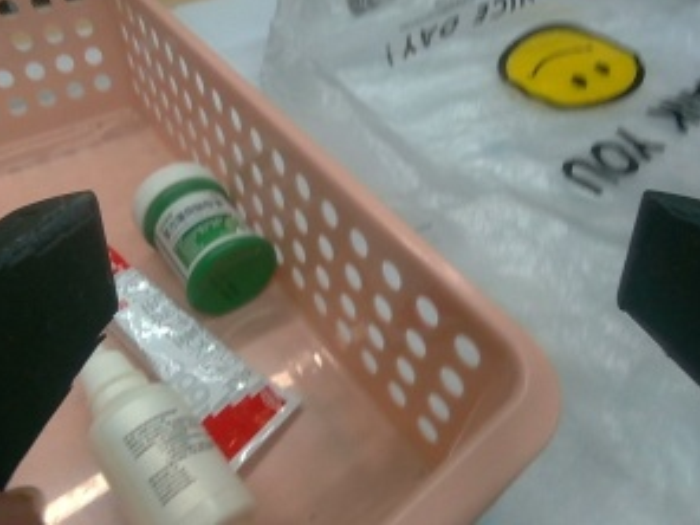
If this photo were rotated 180 degrees, would the green-capped jar end up left of centre?
=> no
Sweeping your gaze down the frame from its upper edge, which would you notice first, the green-capped jar or the small white bottle @ (x=159, y=455)?
=> the green-capped jar
Which side edge of the image is the red-and-white tube close to, right or left?
=> left
When handing tools across in bottom-to-top image order, which of the small white bottle @ (x=159, y=455) or the green-capped jar passes over last?
=> the green-capped jar
